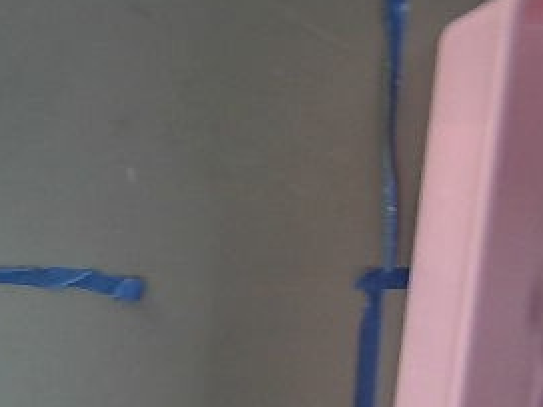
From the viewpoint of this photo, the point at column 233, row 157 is 16.0 inches away.
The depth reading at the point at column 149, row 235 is 16.0 inches.
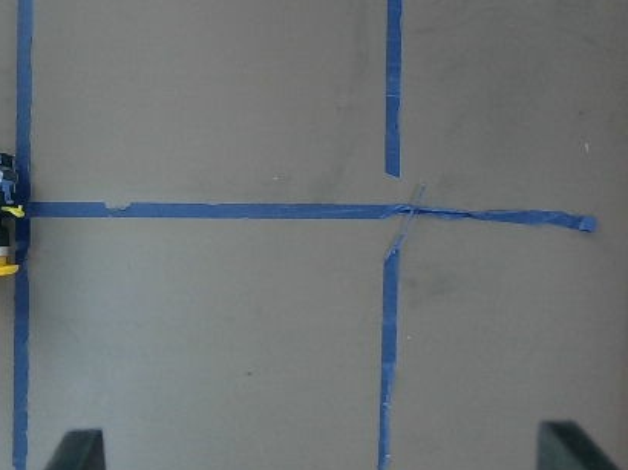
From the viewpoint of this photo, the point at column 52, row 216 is 17.9 inches away.
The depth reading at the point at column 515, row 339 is 19.1 inches.
